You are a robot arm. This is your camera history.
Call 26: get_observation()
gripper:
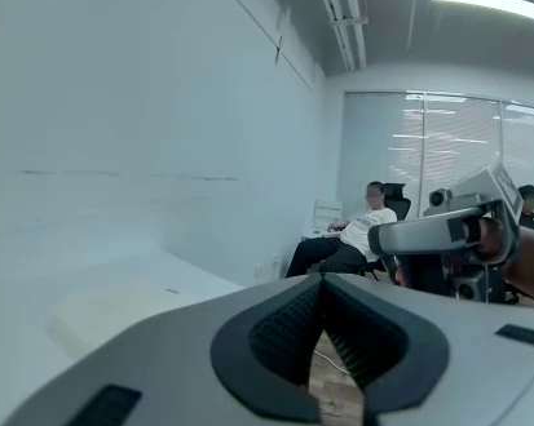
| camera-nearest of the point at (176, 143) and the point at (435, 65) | The point at (176, 143) |
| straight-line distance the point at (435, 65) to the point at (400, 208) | 2.1 m |
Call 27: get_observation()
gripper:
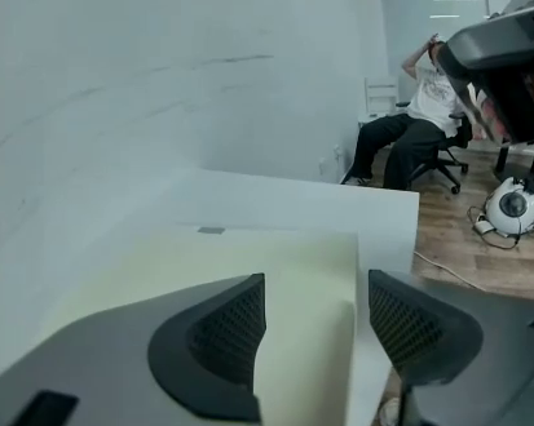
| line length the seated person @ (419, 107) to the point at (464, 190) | 0.8 m |
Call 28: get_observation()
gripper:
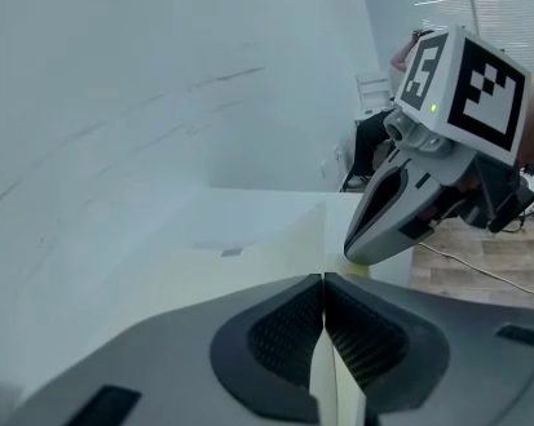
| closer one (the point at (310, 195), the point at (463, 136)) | The point at (463, 136) |
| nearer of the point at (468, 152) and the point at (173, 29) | The point at (468, 152) |
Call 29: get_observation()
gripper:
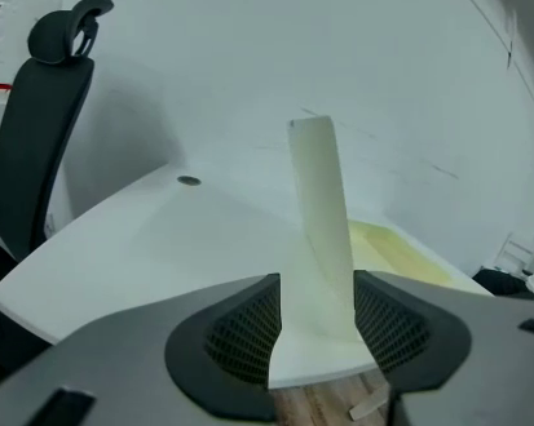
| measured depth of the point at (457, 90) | 0.6 m |
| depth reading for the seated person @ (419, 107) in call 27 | 0.9 m |
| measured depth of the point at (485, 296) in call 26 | 0.1 m |
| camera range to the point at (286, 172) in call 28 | 1.0 m |
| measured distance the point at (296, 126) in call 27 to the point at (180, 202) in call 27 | 0.7 m |
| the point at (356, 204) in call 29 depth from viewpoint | 0.8 m |
